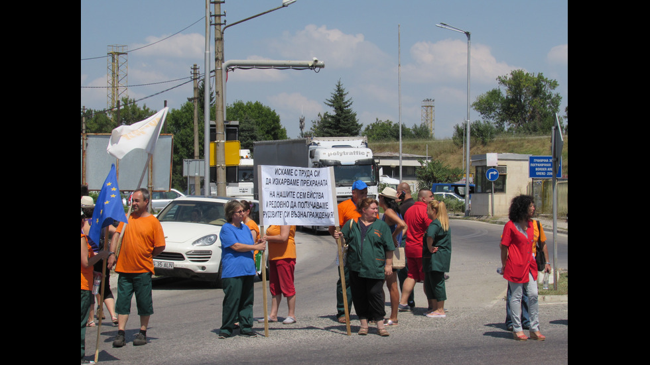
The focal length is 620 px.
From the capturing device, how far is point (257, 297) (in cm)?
1023

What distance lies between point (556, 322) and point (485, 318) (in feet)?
2.91

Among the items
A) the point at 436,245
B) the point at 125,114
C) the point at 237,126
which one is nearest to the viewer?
the point at 436,245

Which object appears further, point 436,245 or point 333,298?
point 333,298

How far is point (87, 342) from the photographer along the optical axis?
690 centimetres

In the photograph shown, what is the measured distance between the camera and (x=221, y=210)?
11930 millimetres

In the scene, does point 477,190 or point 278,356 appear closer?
point 278,356

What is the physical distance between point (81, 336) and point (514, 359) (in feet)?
13.6

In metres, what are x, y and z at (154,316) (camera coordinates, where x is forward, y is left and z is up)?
(8.45, 2.31, -1.83)

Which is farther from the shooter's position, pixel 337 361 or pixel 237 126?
pixel 237 126

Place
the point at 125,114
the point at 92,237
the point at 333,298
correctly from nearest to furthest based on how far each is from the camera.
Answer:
the point at 92,237 → the point at 333,298 → the point at 125,114

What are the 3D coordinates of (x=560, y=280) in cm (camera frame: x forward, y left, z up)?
(1136, -430, -180)

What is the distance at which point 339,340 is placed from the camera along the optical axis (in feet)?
23.0

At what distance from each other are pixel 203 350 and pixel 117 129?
358 centimetres

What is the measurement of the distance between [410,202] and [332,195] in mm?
1964

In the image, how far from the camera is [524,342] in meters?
6.83

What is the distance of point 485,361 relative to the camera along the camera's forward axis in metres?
6.03

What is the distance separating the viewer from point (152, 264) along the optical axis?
6.79 meters

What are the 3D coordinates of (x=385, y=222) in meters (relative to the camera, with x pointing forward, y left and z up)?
(7.69, -0.75, -0.50)

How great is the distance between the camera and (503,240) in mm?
7059

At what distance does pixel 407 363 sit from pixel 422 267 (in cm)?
243

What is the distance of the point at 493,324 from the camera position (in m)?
7.89

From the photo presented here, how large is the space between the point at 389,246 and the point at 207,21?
38.3 feet
